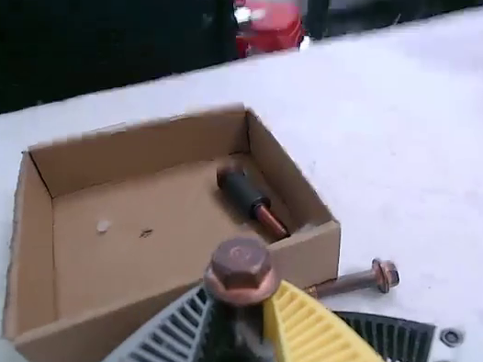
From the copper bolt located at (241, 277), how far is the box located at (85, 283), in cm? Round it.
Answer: 17 cm
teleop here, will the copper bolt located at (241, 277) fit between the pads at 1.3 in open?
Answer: Yes
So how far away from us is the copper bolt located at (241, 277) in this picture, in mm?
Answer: 110 mm
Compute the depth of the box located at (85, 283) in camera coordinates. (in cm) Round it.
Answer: 24 cm
